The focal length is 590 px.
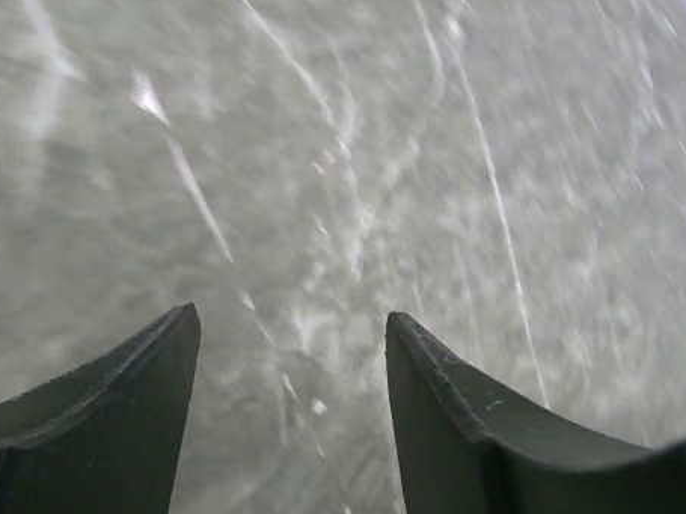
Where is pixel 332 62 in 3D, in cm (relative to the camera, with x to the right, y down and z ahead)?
(-0.6, -11.2, 33.9)

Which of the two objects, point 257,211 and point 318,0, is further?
point 318,0

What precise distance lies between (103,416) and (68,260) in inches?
6.39

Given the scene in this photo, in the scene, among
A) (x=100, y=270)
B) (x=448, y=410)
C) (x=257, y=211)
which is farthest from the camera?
(x=257, y=211)

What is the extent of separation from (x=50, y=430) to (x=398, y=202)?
267 mm

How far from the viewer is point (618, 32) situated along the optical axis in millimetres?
528

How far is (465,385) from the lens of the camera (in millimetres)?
97

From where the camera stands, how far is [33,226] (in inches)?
8.88

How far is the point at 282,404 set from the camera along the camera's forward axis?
0.25 m

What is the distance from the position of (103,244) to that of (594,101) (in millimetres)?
390

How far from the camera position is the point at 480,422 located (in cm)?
8.1

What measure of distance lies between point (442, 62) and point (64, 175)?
0.25m

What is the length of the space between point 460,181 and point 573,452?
0.988 ft

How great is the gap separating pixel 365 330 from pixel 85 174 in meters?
0.14

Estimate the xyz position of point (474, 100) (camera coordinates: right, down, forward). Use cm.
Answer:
(8.6, -10.3, 39.2)

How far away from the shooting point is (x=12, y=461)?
0.196 feet

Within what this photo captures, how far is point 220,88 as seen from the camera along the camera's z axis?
294 millimetres

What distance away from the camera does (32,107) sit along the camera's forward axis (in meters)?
0.24

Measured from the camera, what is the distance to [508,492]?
0.06 meters

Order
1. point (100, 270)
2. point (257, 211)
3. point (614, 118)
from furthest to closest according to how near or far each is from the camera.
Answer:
point (614, 118) > point (257, 211) > point (100, 270)

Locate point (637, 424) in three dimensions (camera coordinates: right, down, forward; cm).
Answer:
(17.5, 10.0, 35.8)

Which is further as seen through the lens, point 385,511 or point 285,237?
point 285,237

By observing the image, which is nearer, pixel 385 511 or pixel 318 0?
pixel 385 511
